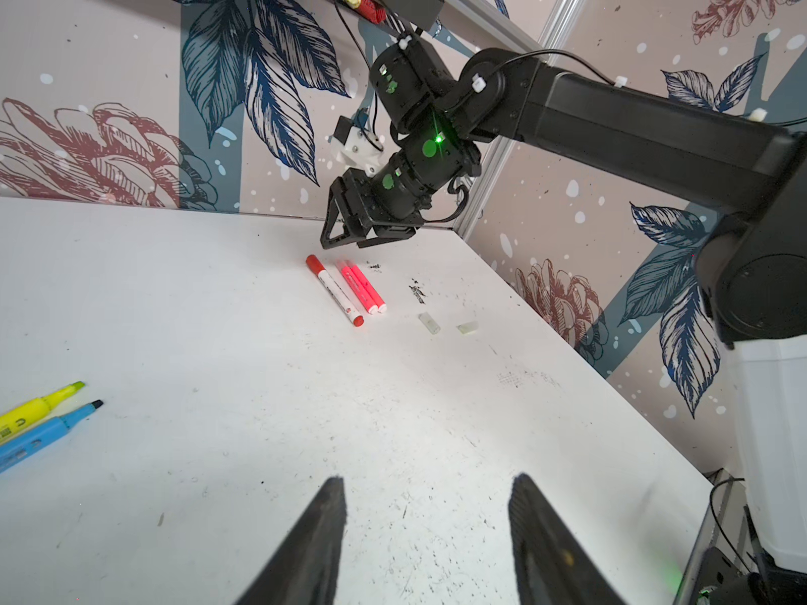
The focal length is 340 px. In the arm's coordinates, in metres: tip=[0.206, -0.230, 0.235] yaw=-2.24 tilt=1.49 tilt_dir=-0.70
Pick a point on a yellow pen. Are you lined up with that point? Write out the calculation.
Yellow pen: pixel (32, 414)
Where the gripper would land if lowered vertically: below the picture
Error right in the picture ≈ -0.222 m
Error up in the picture ≈ 0.119 m
Picture right, in the arm's axes = (cos(yaw), sin(yaw)) = (cos(-2.24), sin(-2.24)) = (-0.620, -0.784)
Picture up, in the arm's axes = (-sin(yaw), cos(yaw)) = (0.784, -0.620)
Move = error right × picture right + error up × picture up = -0.222 × (-0.620, -0.784) + 0.119 × (0.784, -0.620) = (0.231, 0.100) m
Goal = tip + move = (0.206, -0.230) + (0.231, 0.100) = (0.437, -0.130) m
Length of the move = √(0.231² + 0.100²) = 0.252 m
Lined up (within 0.02 m)? 0.252 ≥ 0.02, so no
